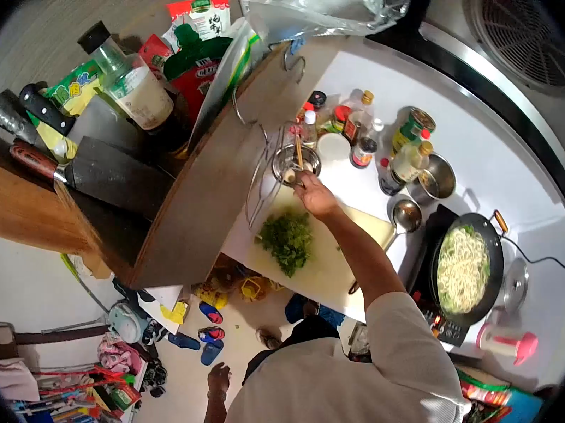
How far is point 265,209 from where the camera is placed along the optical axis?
0.689 metres

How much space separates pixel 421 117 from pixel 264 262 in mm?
649

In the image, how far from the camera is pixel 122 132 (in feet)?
0.877

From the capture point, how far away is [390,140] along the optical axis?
688mm

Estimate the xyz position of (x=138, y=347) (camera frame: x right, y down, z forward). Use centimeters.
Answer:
(-112.1, 107.1, 116.1)

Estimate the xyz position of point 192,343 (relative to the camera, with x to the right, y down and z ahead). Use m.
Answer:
(-0.666, 0.988, 1.295)

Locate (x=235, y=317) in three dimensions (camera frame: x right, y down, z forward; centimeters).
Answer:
(-30.8, 70.6, 130.1)

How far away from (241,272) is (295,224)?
0.743 metres

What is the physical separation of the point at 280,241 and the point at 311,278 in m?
0.144

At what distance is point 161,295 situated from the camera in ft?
3.340

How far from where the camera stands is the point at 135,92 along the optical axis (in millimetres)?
179

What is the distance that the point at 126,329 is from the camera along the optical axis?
114.5cm

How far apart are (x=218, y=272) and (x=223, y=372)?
624 mm

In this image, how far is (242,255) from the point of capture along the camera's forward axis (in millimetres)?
660

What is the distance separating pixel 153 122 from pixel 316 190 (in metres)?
0.421

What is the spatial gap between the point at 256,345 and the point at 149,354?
2.924ft

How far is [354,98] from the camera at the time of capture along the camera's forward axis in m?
0.607

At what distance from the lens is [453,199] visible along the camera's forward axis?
0.625 meters
